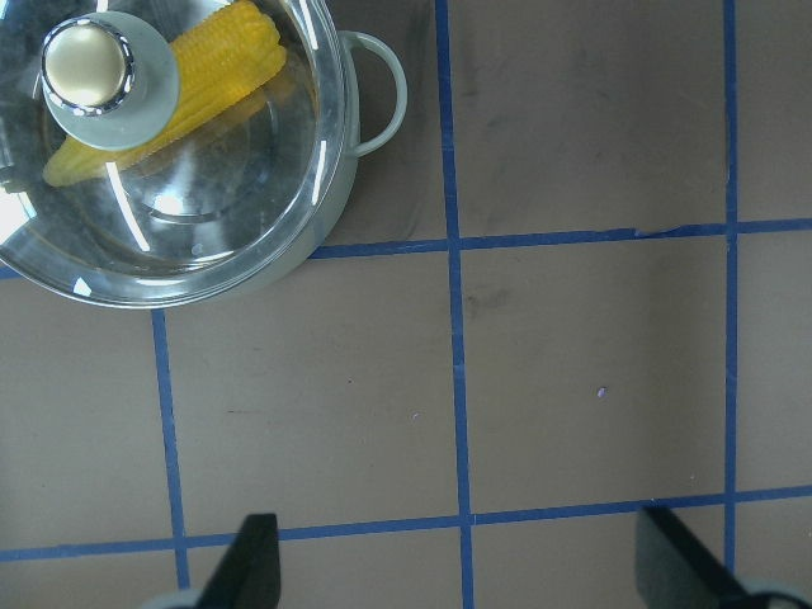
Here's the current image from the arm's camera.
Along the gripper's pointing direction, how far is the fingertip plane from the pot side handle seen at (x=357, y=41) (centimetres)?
20.8 centimetres
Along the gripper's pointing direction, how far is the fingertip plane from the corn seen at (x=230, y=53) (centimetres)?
23.4 centimetres
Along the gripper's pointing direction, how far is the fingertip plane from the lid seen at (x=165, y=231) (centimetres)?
25.3 centimetres
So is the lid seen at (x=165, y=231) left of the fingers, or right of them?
Left
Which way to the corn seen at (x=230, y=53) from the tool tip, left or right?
Left
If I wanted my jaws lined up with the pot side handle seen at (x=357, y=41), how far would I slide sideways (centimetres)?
Left by 4.4 centimetres
